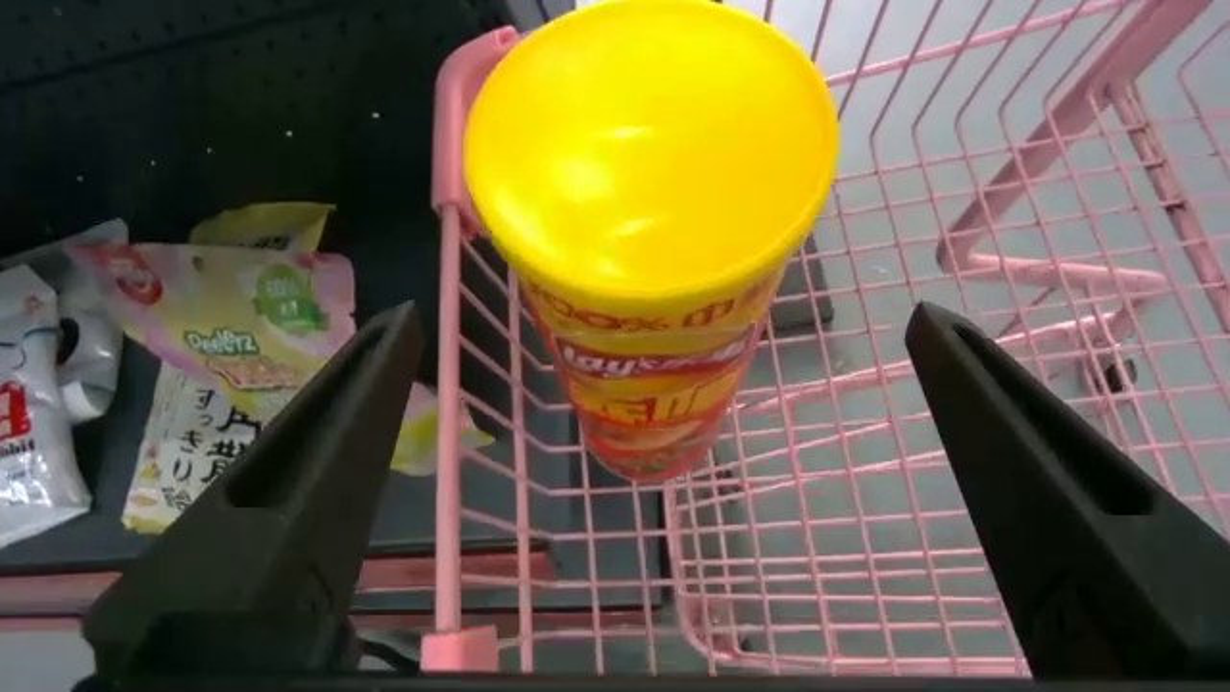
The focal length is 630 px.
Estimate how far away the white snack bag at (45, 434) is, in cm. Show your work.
Physical span ≈ 19.2 cm
Opposite edges: (45, 283), (45, 529)
Span in the image = 529 − 283 = 246 px
Depth = focal length × physical span / span in the image = 630 × 19.2 / 246 = 49.2 cm
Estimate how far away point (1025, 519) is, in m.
0.087
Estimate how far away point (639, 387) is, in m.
0.152
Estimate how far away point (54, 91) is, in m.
0.408
